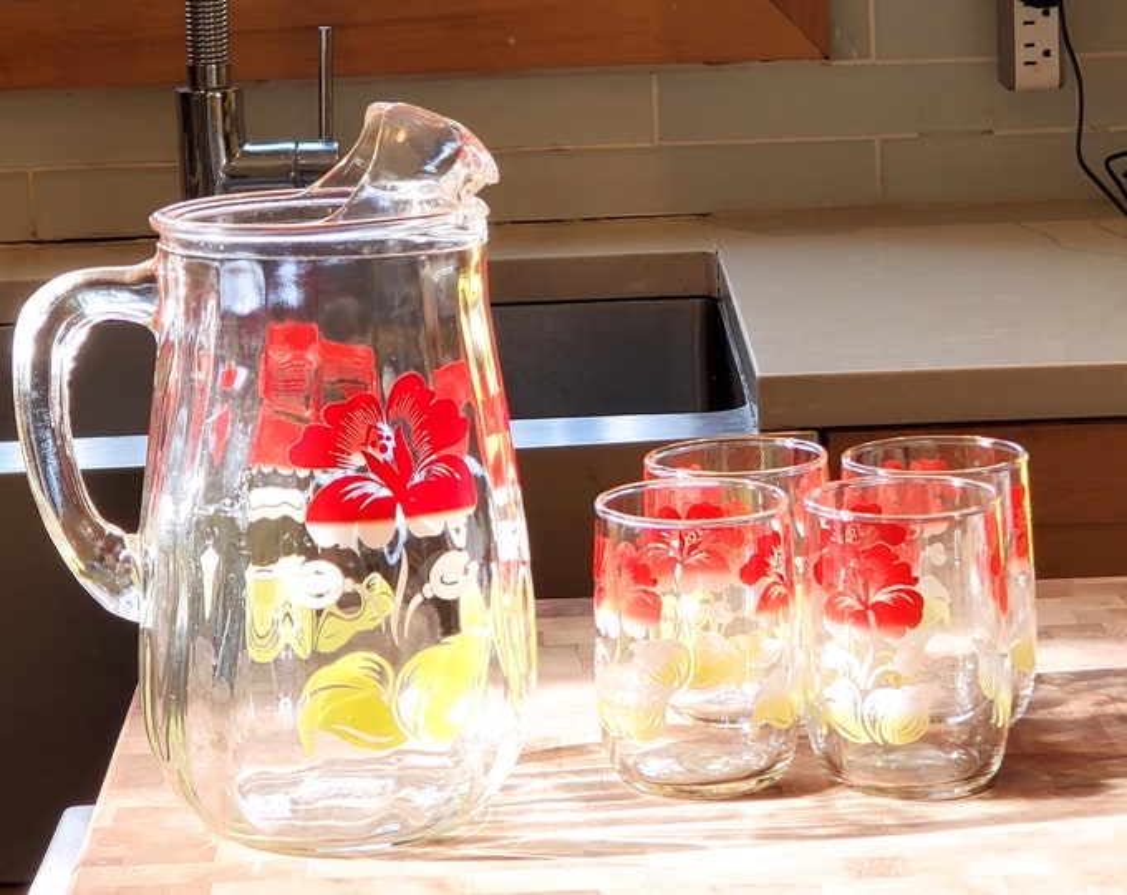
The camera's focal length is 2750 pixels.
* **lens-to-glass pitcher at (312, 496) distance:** 32.9 inches
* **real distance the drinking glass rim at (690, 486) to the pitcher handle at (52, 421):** 8.2 inches
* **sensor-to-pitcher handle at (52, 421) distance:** 34.6 inches
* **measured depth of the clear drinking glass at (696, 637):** 34.6 inches
